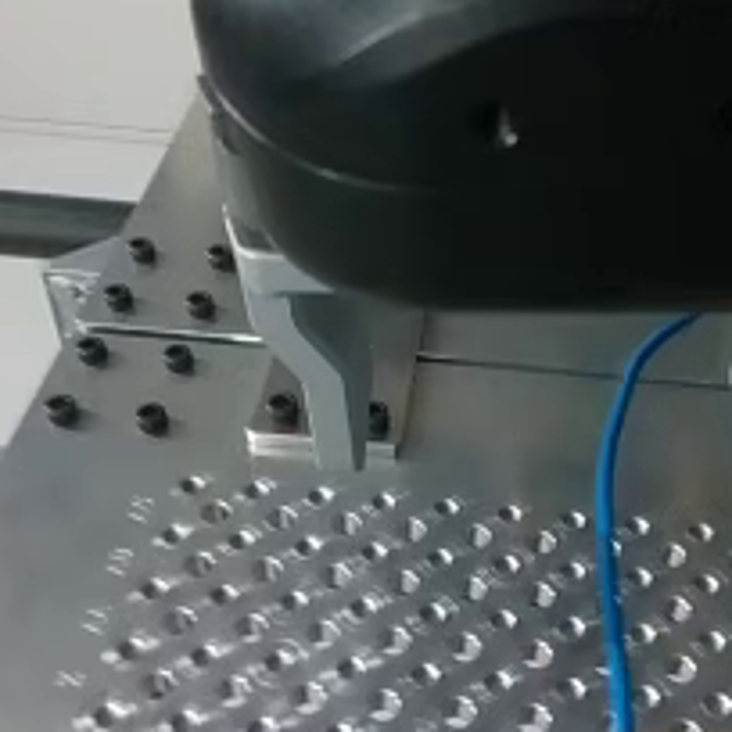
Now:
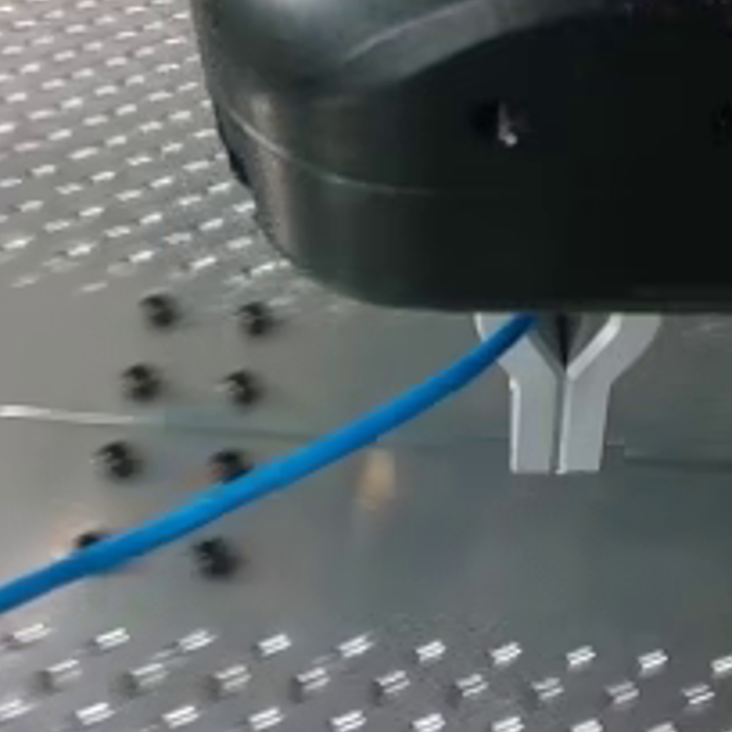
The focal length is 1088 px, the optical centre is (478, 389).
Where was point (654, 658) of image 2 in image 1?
out of view
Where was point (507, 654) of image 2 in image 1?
out of view
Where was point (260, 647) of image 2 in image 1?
out of view
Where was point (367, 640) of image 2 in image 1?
out of view
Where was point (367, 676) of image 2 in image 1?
out of view
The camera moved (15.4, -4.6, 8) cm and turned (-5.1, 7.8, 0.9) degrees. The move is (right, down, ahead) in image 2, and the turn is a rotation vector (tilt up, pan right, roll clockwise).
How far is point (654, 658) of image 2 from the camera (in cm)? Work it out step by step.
Same point in image 1: out of view, so can't triangulate
Depth ≈ 29.3 cm
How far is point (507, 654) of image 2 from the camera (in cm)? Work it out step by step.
Same point in image 1: out of view, so can't triangulate
Depth ≈ 28.7 cm
